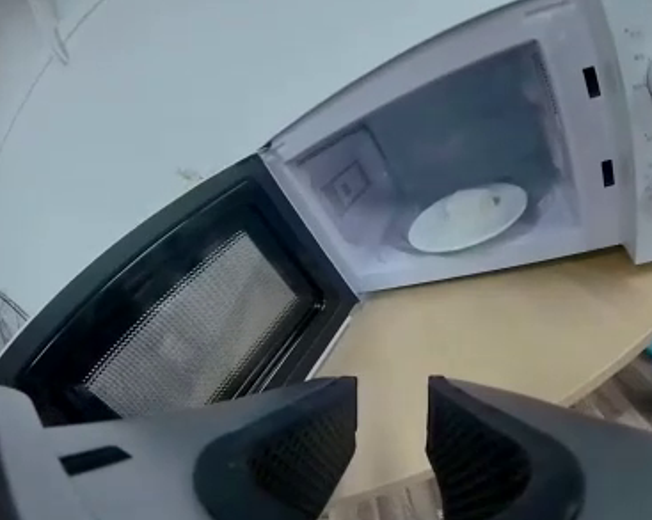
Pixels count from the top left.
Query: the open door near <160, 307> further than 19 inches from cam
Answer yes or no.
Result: no
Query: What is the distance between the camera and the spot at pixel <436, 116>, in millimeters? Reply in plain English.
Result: From the lens, the spot at pixel <436, 116> is about 418 millimeters away.
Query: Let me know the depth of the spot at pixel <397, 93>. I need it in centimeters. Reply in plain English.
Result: The distance between the lens and the spot at pixel <397, 93> is 19 centimeters.
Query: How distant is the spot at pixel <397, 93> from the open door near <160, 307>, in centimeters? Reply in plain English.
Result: Between the open door near <160, 307> and the spot at pixel <397, 93>, the distance is 28 centimeters.
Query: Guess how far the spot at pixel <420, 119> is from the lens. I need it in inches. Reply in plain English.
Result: The camera sees the spot at pixel <420, 119> at a depth of 17 inches.
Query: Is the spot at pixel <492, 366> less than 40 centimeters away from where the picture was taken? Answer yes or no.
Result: yes
